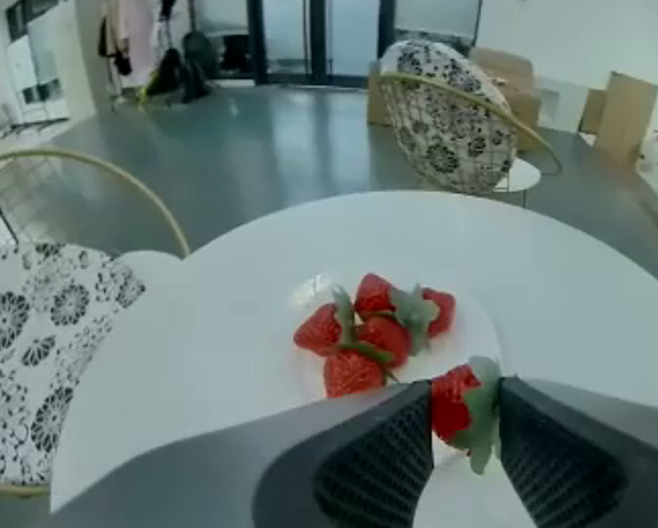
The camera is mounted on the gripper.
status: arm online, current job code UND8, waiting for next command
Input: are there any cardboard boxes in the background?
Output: yes, there are some brown cardboard boxes near the back wall.
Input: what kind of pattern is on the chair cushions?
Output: black flowers on white
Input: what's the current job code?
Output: UND8
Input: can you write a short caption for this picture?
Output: a gripper holds a strawberry above a round white table with more strawberries on a plate.
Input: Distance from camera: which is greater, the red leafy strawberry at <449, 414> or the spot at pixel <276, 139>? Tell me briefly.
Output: The more distant is the spot at pixel <276, 139>.
